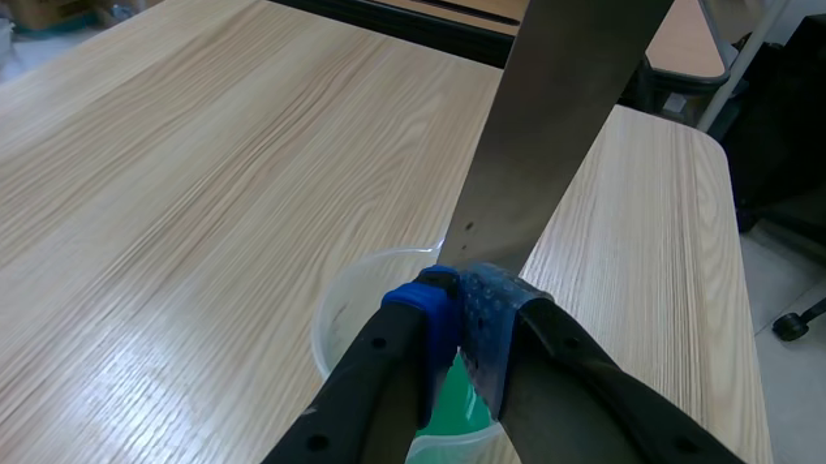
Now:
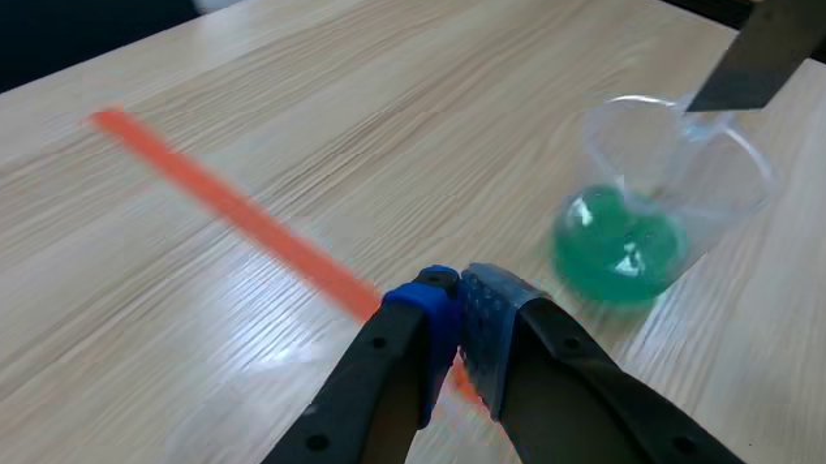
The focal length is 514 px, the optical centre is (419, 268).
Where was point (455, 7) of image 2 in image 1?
[209, 94]
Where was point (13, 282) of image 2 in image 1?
out of view
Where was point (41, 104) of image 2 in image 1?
out of view
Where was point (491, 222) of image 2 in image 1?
[260, 403]
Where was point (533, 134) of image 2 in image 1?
[308, 256]
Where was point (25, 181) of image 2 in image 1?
out of view
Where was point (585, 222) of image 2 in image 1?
hidden
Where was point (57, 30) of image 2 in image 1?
out of view
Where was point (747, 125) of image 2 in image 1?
hidden
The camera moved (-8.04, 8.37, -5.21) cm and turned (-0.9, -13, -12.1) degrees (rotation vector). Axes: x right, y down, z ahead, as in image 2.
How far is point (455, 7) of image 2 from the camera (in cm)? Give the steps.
In image 1: (209, 94)
Lens distortion: small
Corrected for the turn = (209, 94) rotated by (0.9, 13, 12.1) degrees = (373, 68)
Parallax in x = 373 - 455 = -82 px
Pixels from centre = 373 - 419 = -46 px
Depth = (focal length * move right - pixels from centre * move ahead) / parallax = (514 * (-8.04) - (-46) * (-5.21)) / (-82) = (-4132.56 - 239.66) / (-82) = -4372.22 / (-82) = 53.3 cm
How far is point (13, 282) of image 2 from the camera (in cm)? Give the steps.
In image 1: out of view, so can't triangulate
Depth: about 26.9 cm
